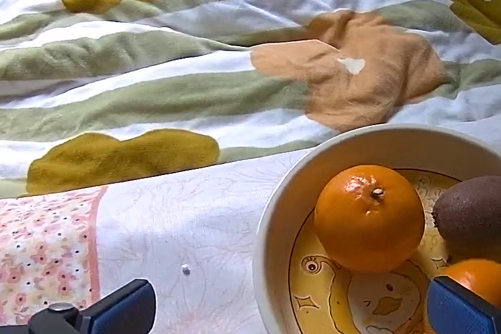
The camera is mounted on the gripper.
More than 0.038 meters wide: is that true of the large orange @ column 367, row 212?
yes
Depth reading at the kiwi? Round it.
0.25 meters
